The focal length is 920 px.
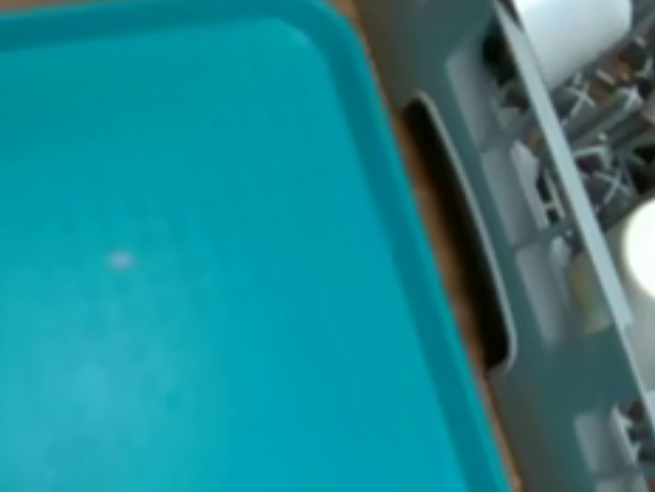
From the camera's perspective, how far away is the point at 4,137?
0.447 metres

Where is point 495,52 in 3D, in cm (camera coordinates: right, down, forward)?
(7.9, -9.2, 46.8)

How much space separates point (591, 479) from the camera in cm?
44.2

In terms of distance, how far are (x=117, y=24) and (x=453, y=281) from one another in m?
0.224

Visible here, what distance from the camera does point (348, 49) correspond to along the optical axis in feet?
1.701

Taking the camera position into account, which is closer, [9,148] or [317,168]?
[9,148]

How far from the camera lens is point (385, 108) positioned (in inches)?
21.22

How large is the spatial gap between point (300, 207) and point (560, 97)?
0.170 metres

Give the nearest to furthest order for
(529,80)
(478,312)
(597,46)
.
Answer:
(529,80)
(597,46)
(478,312)

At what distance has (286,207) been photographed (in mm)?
490

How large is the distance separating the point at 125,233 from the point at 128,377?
0.240 ft

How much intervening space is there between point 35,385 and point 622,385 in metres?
0.265

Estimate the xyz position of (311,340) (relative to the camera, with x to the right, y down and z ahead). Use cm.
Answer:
(-0.9, 4.9, 47.0)

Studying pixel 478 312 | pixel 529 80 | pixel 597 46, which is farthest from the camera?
pixel 478 312

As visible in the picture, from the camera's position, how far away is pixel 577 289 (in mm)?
439

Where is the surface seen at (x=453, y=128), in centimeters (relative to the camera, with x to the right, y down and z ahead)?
(6.2, -5.9, 49.4)

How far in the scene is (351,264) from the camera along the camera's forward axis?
1.615 feet

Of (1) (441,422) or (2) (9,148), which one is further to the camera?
(1) (441,422)

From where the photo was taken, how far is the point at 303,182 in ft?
1.635

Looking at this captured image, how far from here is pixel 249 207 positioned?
48.2 cm

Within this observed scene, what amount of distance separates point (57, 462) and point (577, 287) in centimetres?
25.3

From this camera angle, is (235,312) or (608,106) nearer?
(235,312)
